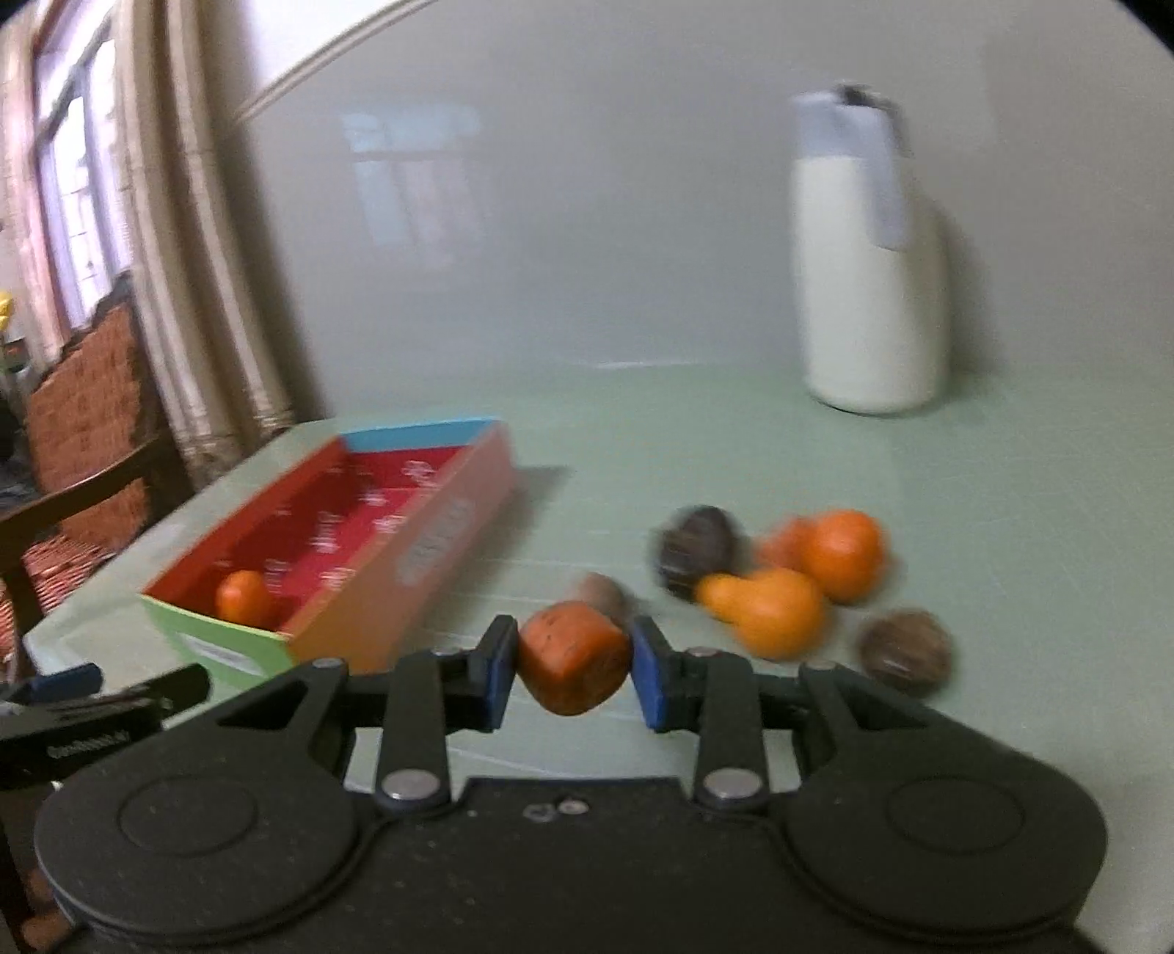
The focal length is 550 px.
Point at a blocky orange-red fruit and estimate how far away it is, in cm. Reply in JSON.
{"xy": [574, 666], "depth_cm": 12.2}
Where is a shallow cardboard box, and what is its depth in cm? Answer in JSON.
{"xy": [456, 514], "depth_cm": 33.2}
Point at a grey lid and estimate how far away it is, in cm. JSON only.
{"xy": [832, 130], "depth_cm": 30.5}
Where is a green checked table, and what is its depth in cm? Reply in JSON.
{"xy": [990, 500], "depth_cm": 26.9}
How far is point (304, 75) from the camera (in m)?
0.533
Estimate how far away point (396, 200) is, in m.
0.598
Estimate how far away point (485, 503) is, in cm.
36.8
